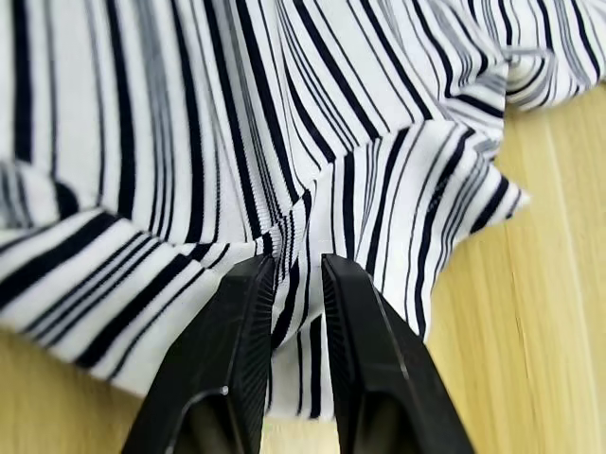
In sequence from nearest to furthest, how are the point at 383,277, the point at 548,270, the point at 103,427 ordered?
1. the point at 103,427
2. the point at 383,277
3. the point at 548,270

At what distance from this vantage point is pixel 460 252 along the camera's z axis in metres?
0.145

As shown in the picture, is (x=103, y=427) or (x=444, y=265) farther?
(x=444, y=265)

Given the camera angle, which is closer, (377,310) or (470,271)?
(377,310)

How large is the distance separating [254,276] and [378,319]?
0.032 metres

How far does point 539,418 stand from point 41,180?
0.802 feet

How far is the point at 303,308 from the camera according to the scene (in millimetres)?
104

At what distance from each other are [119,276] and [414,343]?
3.06 inches

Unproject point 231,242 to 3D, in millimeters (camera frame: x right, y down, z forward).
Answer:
(-25, 0, 100)

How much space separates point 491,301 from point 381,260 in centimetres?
7.8

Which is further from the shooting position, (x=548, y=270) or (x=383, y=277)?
(x=548, y=270)

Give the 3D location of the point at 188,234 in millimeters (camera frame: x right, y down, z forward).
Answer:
(-37, -3, 95)

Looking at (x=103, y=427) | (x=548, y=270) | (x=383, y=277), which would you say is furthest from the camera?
(x=548, y=270)

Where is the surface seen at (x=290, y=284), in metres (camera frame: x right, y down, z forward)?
(-0.004, 0.015, 0.104)

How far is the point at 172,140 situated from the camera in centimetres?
9.4

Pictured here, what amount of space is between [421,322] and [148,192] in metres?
0.121

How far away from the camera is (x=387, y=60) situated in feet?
0.428

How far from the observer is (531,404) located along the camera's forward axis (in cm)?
15.7

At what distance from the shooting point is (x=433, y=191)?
0.424ft

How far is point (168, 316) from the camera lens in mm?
85

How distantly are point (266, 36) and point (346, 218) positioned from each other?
72 millimetres

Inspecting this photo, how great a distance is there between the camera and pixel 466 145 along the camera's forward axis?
5.02 inches

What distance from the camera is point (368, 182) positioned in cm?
12.0
